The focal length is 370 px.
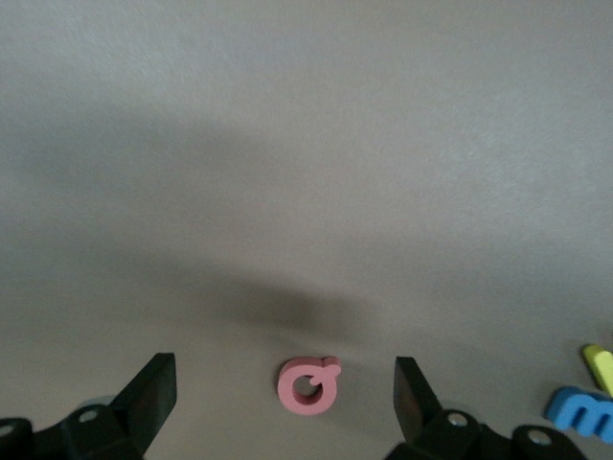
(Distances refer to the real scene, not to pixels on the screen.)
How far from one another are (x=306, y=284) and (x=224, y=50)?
0.403 ft

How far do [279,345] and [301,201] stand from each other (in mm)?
82

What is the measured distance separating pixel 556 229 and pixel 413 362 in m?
0.113

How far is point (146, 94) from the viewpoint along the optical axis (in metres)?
0.180

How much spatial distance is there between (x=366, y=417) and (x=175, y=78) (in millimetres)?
211

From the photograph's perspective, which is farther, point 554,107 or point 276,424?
point 276,424

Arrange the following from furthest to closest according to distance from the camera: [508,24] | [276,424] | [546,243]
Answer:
[276,424] > [546,243] > [508,24]

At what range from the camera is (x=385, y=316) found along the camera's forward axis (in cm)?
20.3

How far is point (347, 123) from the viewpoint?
0.181 meters

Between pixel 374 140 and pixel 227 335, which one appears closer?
pixel 374 140

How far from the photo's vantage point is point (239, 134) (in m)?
0.183

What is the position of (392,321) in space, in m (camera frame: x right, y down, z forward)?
(0.045, 0.048, 0.203)

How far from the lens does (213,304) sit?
203mm

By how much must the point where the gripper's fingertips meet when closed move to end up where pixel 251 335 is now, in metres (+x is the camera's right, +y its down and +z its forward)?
(-0.022, -0.006, 0.042)

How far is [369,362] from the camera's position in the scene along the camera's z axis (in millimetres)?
209

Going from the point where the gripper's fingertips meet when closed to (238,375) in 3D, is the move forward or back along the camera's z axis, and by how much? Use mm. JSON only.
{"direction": "forward", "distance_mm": 47}

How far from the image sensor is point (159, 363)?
137 mm

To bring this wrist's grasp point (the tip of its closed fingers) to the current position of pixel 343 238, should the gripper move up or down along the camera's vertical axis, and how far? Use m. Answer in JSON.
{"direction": "up", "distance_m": 0.060}

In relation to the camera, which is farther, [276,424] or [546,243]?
[276,424]

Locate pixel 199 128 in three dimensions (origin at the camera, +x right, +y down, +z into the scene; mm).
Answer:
(-54, -52, 183)

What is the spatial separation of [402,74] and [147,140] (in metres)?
0.129

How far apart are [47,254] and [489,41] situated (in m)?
0.249

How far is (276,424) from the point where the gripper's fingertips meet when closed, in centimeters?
7.4

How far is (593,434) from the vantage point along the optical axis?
21.7cm

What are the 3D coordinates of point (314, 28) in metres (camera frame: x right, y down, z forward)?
(0.002, -0.096, 0.173)

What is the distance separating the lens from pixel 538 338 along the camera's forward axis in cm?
20.4

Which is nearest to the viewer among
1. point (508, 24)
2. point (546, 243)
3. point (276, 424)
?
point (508, 24)
